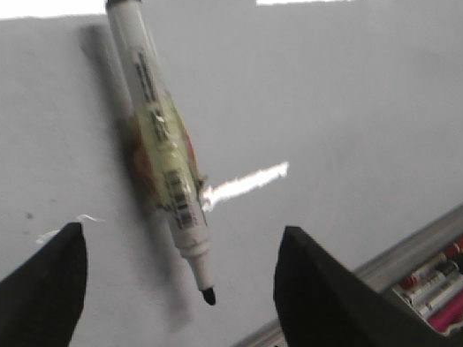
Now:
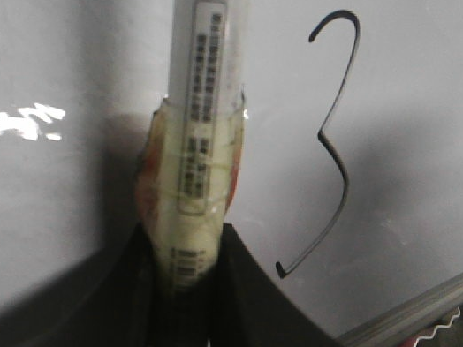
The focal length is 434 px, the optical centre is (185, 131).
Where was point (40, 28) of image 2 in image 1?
[73, 104]
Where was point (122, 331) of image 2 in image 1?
on the gripper
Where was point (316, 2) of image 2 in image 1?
[229, 44]
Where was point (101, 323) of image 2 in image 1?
on the gripper
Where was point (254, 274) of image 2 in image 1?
on the gripper
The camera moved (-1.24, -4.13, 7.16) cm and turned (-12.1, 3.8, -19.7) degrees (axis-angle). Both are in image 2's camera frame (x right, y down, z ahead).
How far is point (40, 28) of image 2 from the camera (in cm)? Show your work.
Same point in image 1: (73, 104)
Lens distortion: small
Corrected for the turn = (73, 104) rotated by (12.1, -3.8, 19.7) degrees = (69, -35)
Shift in y = -35 − 28 = -63 px
Pixels from centre = -35 − 131 = -166 px
Depth = (focal length × move down − pixels from centre × move ahead) / shift = (434 × (-4.13) − (-166) × 7.16) / (-63) = (-1792.42 − (-1188.56)) / (-63) = -603.86 / (-63) = 9.6 cm
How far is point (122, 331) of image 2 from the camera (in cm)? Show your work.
Same point in image 1: it moves with the camera, so can't triangulate
Depth by eye ≈ 6.7 cm
